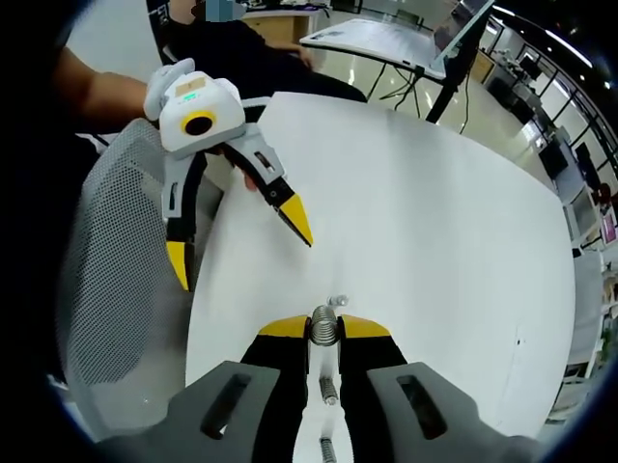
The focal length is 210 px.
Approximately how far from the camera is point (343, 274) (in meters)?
0.25

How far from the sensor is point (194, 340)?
0.20m

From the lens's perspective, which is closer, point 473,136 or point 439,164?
point 439,164

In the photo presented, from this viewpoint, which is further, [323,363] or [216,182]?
[216,182]

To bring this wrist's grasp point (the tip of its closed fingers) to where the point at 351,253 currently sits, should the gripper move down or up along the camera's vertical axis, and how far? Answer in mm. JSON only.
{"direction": "up", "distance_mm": 29}

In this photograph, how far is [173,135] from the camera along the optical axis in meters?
0.12

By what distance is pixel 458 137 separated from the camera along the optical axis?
0.38 m

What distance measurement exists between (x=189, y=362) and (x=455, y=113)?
264.4 cm

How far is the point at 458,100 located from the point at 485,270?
2.77 meters

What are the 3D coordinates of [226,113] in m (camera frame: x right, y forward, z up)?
(-0.070, 0.128, 0.088)

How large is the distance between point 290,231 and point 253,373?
0.715ft

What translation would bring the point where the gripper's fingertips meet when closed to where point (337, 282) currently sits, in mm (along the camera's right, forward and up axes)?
(21, 119, -5)

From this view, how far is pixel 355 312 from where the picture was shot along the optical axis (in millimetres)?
231

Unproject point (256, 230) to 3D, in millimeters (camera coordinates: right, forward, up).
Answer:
(-80, 263, -3)

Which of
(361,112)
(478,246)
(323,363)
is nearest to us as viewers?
(323,363)

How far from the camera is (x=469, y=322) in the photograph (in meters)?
0.23

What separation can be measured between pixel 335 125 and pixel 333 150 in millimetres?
68

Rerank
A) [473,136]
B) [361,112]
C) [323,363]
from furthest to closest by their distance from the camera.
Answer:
[473,136]
[361,112]
[323,363]

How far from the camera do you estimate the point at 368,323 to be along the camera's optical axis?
9.4 centimetres

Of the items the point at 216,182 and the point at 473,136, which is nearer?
the point at 216,182

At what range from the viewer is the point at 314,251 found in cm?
25.7

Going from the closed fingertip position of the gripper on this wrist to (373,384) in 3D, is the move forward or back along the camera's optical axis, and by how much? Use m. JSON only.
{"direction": "back", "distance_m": 0.078}

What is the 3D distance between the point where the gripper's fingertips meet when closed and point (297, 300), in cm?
11.3

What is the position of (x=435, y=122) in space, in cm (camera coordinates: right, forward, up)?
(35.8, 47.9, 31.8)

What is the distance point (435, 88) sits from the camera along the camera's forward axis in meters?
1.69

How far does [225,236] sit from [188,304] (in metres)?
0.14

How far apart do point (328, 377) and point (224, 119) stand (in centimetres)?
28.8
